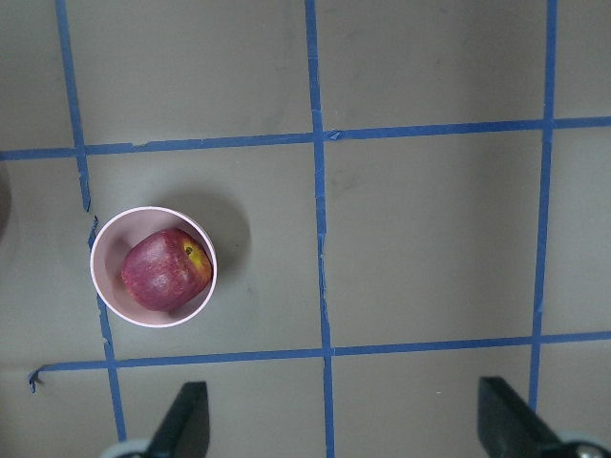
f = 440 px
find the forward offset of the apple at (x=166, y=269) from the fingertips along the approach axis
26 cm.
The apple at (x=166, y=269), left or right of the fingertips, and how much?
15 cm to the left.
